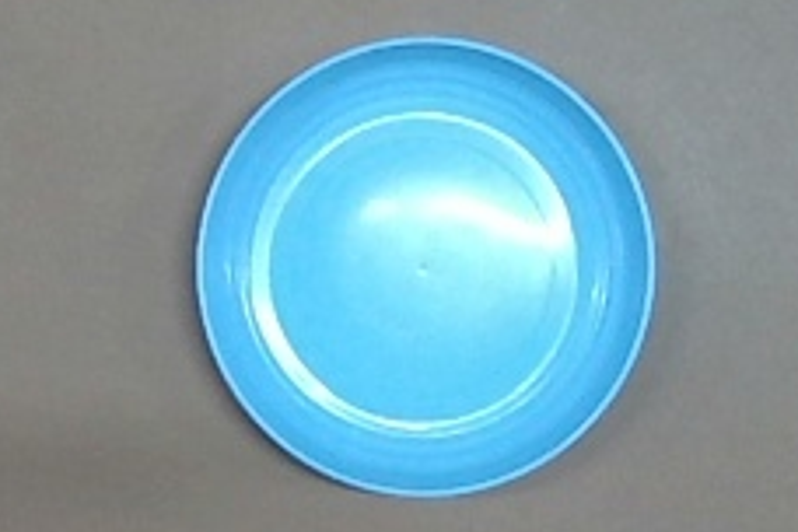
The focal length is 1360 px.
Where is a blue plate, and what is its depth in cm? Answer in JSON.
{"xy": [428, 253], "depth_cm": 60.1}
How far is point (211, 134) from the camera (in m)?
0.602
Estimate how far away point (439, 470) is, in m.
0.592
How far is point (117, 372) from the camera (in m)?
0.605
